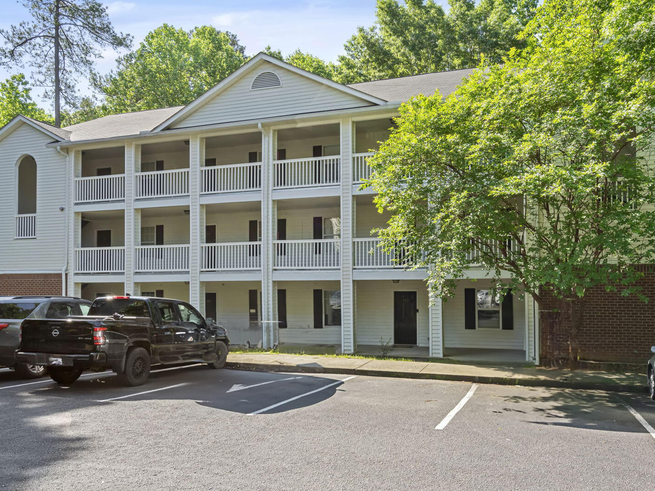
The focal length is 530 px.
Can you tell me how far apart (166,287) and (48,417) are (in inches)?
577

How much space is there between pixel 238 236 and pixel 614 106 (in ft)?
47.5

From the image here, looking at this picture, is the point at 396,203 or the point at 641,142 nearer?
the point at 641,142

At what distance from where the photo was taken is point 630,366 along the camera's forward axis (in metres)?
12.7

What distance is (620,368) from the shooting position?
1274 centimetres

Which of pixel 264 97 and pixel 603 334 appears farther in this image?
pixel 264 97

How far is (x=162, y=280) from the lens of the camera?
1959 cm

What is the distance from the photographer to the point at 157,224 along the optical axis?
73.7 feet

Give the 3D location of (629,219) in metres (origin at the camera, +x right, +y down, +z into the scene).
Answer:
(5.73, -0.50, 9.74)

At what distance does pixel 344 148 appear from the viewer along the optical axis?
17.4 metres

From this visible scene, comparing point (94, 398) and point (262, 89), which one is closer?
point (94, 398)

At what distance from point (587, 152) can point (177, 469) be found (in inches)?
349

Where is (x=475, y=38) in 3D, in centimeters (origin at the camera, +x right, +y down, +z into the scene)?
(875, -1220, 3112)

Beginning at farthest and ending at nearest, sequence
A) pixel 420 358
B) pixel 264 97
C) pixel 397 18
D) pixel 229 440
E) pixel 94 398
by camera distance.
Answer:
pixel 397 18 → pixel 264 97 → pixel 420 358 → pixel 94 398 → pixel 229 440

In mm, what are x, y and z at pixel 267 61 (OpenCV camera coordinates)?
(-2031, -6365, 18763)

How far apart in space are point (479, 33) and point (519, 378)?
83.4 feet

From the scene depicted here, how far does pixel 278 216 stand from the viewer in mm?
20376

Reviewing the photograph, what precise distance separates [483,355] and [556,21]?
367 inches

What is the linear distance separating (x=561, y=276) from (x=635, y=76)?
175 inches

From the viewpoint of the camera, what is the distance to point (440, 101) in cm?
1209

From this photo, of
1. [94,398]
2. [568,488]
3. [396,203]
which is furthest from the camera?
[396,203]

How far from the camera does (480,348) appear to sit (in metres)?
17.5

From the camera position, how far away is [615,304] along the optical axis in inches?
558
